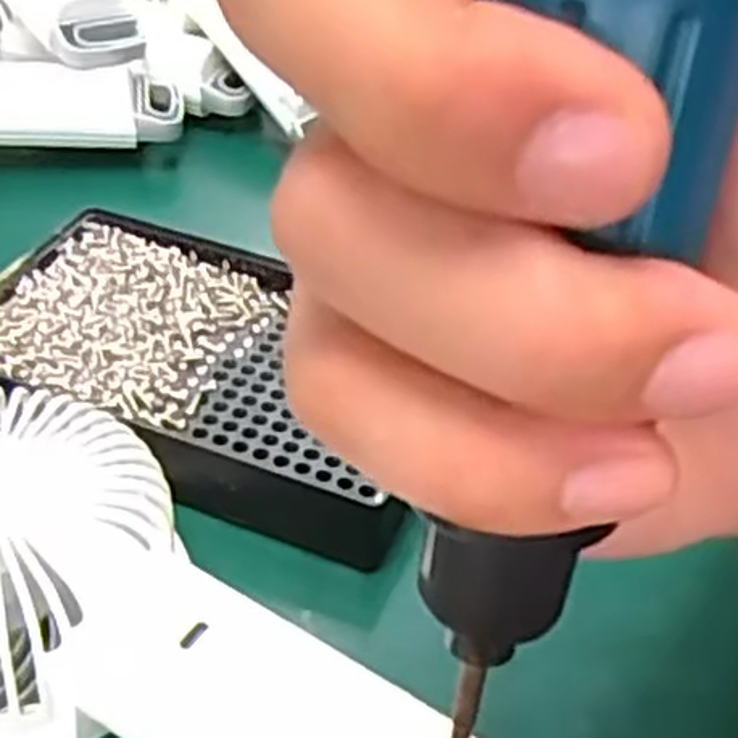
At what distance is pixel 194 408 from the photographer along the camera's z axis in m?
0.292

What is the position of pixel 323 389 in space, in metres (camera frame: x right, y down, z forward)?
(-0.006, 0.002, 0.125)

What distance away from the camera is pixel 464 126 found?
0.098 meters

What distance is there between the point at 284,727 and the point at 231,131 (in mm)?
300

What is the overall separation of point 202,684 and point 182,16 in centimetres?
33.1

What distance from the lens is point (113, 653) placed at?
208 mm

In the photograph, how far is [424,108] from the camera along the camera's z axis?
0.098 metres

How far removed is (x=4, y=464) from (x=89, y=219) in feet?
0.444

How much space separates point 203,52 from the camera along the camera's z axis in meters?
0.457

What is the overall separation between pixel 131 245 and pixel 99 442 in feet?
0.379

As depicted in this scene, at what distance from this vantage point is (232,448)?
0.926 ft

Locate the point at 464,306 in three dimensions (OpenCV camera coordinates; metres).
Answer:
(0.009, -0.006, 0.109)

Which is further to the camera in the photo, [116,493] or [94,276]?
[94,276]

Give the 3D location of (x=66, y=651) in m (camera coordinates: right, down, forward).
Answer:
(-0.061, 0.057, 0.209)

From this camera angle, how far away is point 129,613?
0.213 metres

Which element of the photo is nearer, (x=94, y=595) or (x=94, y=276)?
(x=94, y=595)

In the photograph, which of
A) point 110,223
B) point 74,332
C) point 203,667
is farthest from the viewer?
point 110,223

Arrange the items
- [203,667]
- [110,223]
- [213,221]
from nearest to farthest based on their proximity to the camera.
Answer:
[203,667], [110,223], [213,221]

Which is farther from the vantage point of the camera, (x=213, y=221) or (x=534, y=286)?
(x=213, y=221)

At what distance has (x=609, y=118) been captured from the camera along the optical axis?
102mm

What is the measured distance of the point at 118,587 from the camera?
0.216 metres

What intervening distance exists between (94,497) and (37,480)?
0.013 meters
